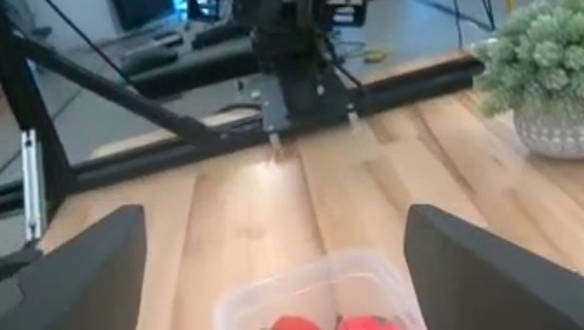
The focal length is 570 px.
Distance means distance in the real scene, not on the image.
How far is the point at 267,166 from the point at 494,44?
0.30 meters

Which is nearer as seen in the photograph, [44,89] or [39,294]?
[39,294]

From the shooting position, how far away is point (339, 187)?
606 millimetres

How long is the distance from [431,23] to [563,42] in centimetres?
319.7

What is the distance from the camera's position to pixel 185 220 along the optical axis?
0.62m

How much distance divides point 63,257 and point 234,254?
46.7 cm

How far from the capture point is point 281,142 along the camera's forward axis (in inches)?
29.77

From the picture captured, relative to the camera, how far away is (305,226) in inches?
21.77

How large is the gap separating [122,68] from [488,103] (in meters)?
0.78

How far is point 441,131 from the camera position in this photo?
0.67 metres

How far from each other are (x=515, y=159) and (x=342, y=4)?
0.23 meters

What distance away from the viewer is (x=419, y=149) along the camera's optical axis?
2.098ft

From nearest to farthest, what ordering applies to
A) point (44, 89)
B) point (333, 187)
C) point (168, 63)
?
point (333, 187)
point (44, 89)
point (168, 63)

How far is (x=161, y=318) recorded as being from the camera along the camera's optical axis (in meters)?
0.48

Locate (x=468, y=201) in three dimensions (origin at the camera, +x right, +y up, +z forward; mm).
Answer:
(154, -32, 525)

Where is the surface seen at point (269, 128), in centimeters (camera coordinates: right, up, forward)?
(-3.2, 4.9, 75.3)

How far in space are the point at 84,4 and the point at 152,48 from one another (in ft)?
14.48

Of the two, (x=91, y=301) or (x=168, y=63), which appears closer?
(x=91, y=301)

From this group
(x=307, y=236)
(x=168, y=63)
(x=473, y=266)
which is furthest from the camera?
(x=168, y=63)

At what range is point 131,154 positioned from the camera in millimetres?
800

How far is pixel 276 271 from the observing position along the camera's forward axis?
500mm

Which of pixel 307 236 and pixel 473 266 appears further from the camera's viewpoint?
pixel 307 236

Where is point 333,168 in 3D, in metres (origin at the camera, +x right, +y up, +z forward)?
(0.045, -0.003, 0.651)
